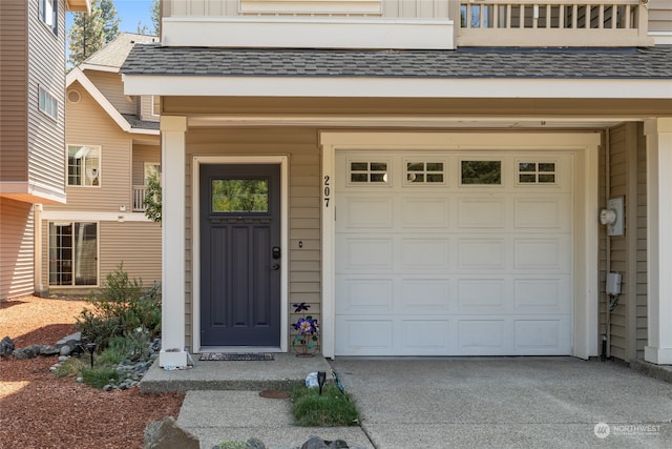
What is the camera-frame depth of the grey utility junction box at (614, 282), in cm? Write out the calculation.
Opposite edges: (613, 272), (613, 295)
Actual size across the line of sight ≈ 24.6 cm
Size in the image = 295 − 272 = 23 px
Focal length ≈ 650 px
Distance from the camera = focal length × actual size / size in the image = 650 × 24.6 / 23 = 695.2 cm
